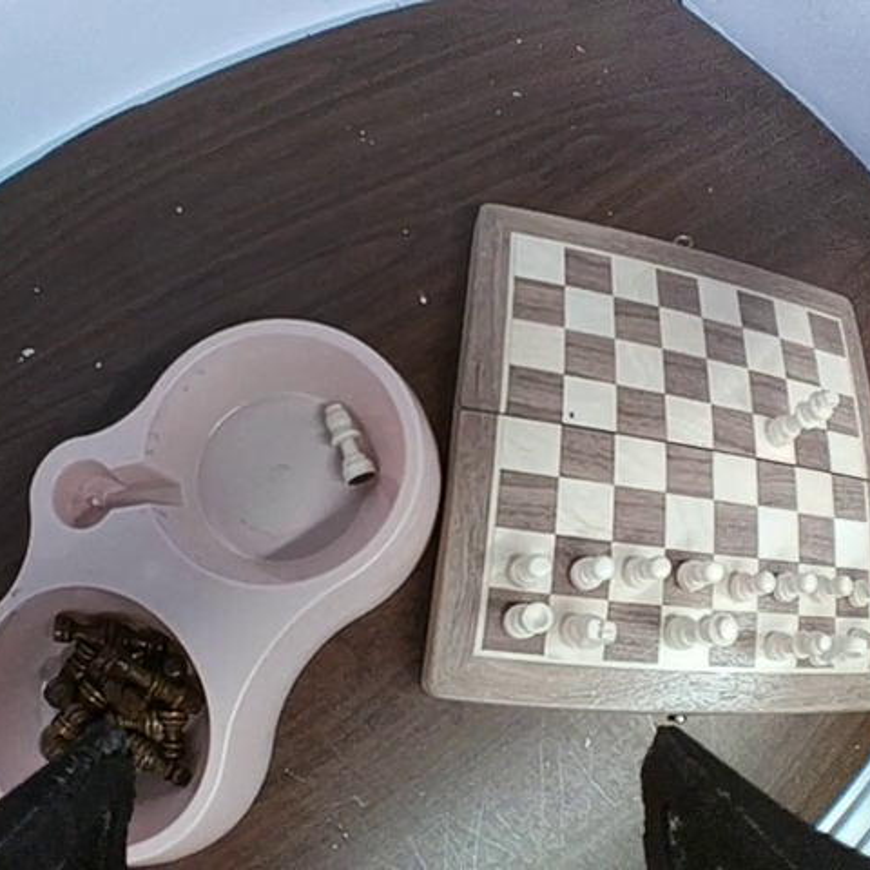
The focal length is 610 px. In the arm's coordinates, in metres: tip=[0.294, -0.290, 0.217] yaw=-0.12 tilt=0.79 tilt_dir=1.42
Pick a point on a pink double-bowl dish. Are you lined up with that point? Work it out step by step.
Pink double-bowl dish: at (205, 517)
Going straight down, the gripper lands at: (373, 708)
Offset right in the image ≈ -0.088 m
Offset up in the image ≈ 0.092 m
Image right, in the arm's axes = (cos(yaw), sin(yaw)) = (cos(-0.12), sin(-0.12)) = (0.993, -0.120)
Image up, in the arm's axes = (-sin(yaw), cos(yaw)) = (0.120, 0.993)
Move = offset right × image right + offset up × image up = -0.088 × (0.993, -0.120) + 0.092 × (0.120, 0.993) = (-0.076, 0.102) m
New position = tip + move = (0.294, -0.290) + (-0.076, 0.102) = (0.218, -0.188) m
Distance to move = √((-0.076)² + 0.102²) = 0.127 m
Lined up (within 0.02 m)? 0.127 ≥ 0.02, so no
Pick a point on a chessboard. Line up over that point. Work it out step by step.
Chessboard: at (631, 363)
Going straight down, the gripper lands at: (373, 708)
Offset right in the image ≈ 0.141 m
Offset up in the image ≈ 0.180 m
Image right, in the arm's axes = (cos(yaw), sin(yaw)) = (cos(-0.12), sin(-0.12)) = (0.993, -0.120)
Image up, in the arm's axes = (-sin(yaw), cos(yaw)) = (0.120, 0.993)
Move = offset right × image right + offset up × image up = 0.141 × (0.993, -0.120) + 0.180 × (0.120, 0.993) = (0.162, 0.162) m
New position = tip + move = (0.294, -0.290) + (0.162, 0.162) = (0.456, -0.128) m
Distance to move = √(0.162² + 0.162²) = 0.229 m
Lined up already (within 0.02 m)? 0.229 ≥ 0.02, so no
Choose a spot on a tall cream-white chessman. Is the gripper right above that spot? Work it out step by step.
Tall cream-white chessman: at (812, 412)
Going straight down, the gripper lands at: (373, 708)
Offset right in the image ≈ 0.268 m
Offset up in the image ≈ 0.156 m
Image right, in the arm's axes = (cos(yaw), sin(yaw)) = (cos(-0.12), sin(-0.12)) = (0.993, -0.120)
Image up, in the arm's axes = (-sin(yaw), cos(yaw)) = (0.120, 0.993)
Move = offset right × image right + offset up × image up = 0.268 × (0.993, -0.120) + 0.156 × (0.120, 0.993) = (0.285, 0.123) m
New position = tip + move = (0.294, -0.290) + (0.285, 0.123) = (0.579, -0.167) m
Distance to move = √(0.285² + 0.123²) = 0.310 m
Lined up (within 0.02 m)? 0.310 ≥ 0.02, so no
